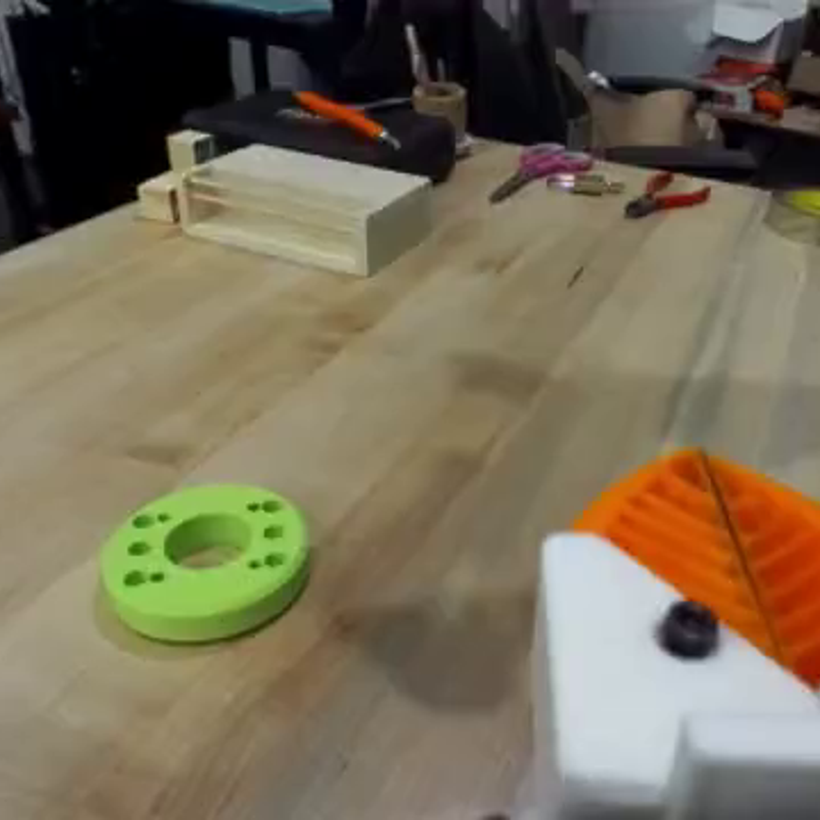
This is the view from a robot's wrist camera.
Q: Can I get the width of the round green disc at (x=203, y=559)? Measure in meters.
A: 0.087 meters
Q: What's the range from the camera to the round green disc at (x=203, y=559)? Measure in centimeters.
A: 38.7 centimeters
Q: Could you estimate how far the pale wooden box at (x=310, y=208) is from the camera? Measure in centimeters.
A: 67.2 centimeters
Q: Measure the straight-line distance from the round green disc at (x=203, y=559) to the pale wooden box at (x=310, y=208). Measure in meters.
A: 0.370 meters
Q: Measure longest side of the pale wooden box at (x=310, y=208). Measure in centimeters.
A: 21.2 centimeters
